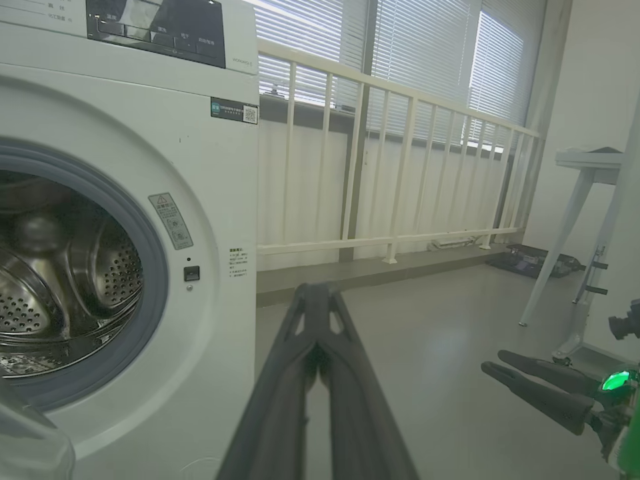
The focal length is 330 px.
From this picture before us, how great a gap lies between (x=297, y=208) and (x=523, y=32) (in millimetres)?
2077

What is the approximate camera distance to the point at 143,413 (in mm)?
465

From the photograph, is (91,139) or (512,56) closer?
(91,139)

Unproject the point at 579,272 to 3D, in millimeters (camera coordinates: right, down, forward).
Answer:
(1854, 234, 2304)

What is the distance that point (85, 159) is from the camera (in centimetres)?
36.2

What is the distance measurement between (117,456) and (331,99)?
55.64 inches

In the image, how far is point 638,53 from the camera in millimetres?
2081

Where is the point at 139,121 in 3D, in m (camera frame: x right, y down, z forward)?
(-0.207, -0.135, 0.373)

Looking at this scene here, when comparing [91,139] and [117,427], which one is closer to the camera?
[91,139]

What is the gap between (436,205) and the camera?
2.054 metres

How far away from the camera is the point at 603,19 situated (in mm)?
2208

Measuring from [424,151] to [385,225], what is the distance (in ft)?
1.573

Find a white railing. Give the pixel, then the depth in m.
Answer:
[393, 167], 1.761 m

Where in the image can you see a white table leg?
(557, 247)

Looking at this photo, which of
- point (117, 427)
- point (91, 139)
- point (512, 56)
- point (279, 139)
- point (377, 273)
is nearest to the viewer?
point (91, 139)

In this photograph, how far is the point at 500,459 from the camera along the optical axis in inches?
28.95

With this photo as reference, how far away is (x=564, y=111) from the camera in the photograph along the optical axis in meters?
2.481

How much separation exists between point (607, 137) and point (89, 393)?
315.9cm

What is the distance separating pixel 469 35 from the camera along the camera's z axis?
1.865m
